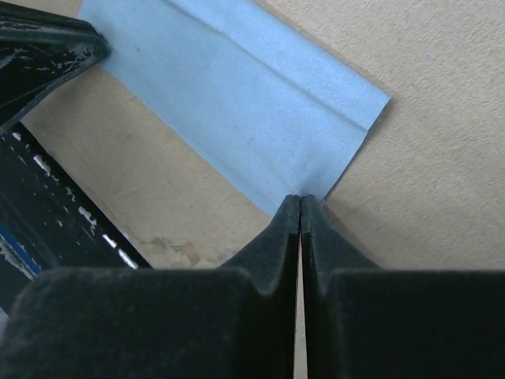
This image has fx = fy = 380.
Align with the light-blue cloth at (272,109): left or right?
left
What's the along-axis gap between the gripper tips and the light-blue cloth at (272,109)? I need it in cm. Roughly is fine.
3 cm
